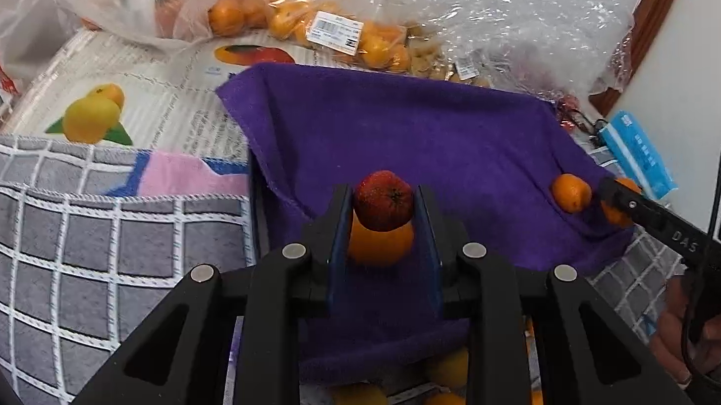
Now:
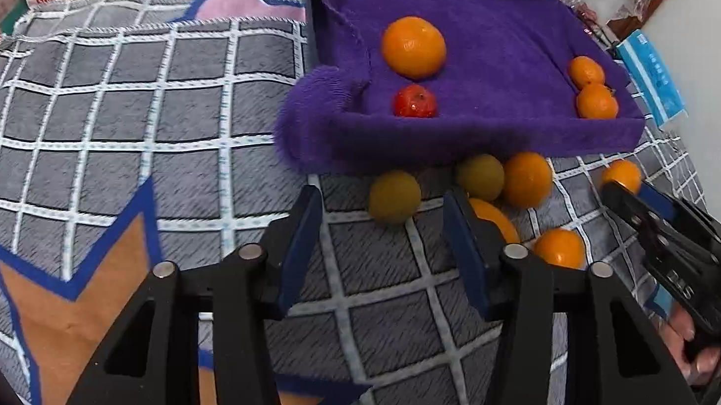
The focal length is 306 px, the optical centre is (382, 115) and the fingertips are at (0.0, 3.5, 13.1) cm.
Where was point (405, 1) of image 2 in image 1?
[369, 147]
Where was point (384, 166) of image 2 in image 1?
[348, 378]
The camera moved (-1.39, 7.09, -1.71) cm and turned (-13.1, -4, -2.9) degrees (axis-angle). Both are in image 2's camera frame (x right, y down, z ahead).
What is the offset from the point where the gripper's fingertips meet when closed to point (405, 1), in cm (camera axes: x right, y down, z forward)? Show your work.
In image 1: (369, 147)
Lens distortion: too large to triangulate
Depth ≈ 25.1 cm
Right of the camera ≈ 2.0 cm
Down from the camera ≈ -9.9 cm
Offset = (right, down, depth) - fingertips = (2.0, -9.9, 25.1) - (0.0, 3.5, 13.1) = (2.0, -13.4, 12.0) cm
Would the fingertips close on that exact spot? no
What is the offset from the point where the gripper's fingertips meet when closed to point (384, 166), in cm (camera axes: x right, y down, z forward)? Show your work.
In image 1: (348, 378)
Lens distortion: too large to triangulate
Depth ≈ 14.4 cm
Right of the camera = (x - centre x) × depth / focal length = (384 - 382) × 14.4 / 306 = 0.1 cm
Down from the camera = (y - centre y) × depth / focal length = (166 - 115) × 14.4 / 306 = 2.4 cm
Offset = (right, down, depth) - fingertips = (0.1, 2.4, 14.4) - (0.0, 3.5, 13.1) = (0.1, -1.1, 1.3) cm
Would the fingertips close on that exact spot? no
